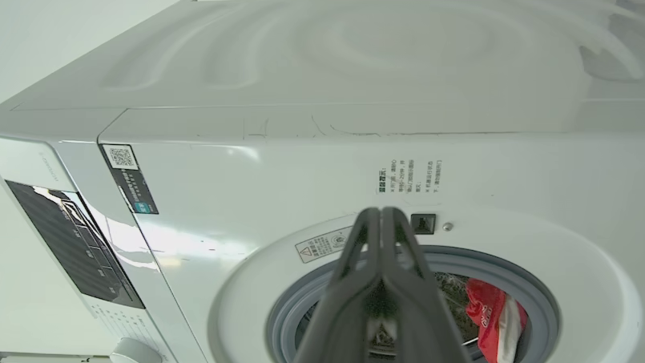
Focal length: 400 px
Find the difference in distance from the camera, pixel [251, 24] versus pixel [437, 158].
(1) 0.153 m
(2) 0.276 m
(2) 0.276 m
Pixel [280, 246] — depth?
(1) 1.043 m
(2) 0.225 m
(3) 0.375 m
(4) 0.626 m
(3) 0.375 m
Find the depth of pixel [606, 178].
(1) 0.137 m
(2) 0.274 m
(3) 0.194 m
(4) 0.097 m
(2) 0.274 m
From the viewpoint of this shot, is pixel [518, 6] under 1.2 m away?
(1) No
(2) Yes
(2) Yes
the depth at pixel [536, 292]?
(1) 0.181 m
(2) 0.380 m
(3) 0.086 m
(4) 0.797 m
(2) 0.380 m
Does pixel [545, 162] lie beyond 0.1 m of the camera?
(1) Yes
(2) No
(1) Yes
